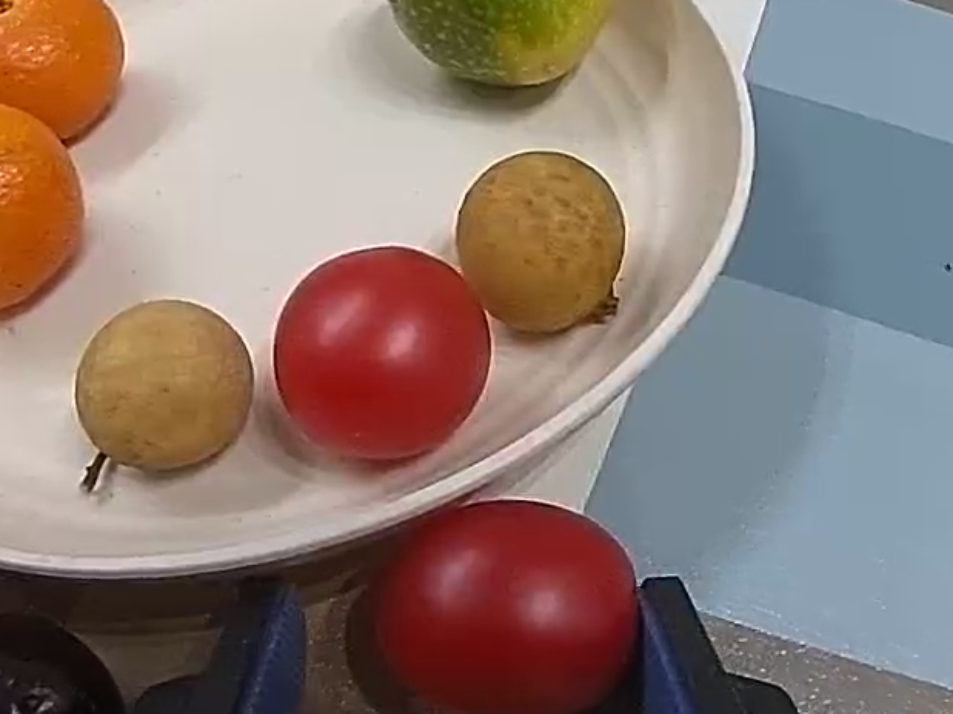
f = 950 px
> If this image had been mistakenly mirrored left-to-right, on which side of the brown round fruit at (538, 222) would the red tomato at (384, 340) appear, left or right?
Right
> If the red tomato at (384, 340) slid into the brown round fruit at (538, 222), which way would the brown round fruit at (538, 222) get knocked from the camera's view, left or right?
Right
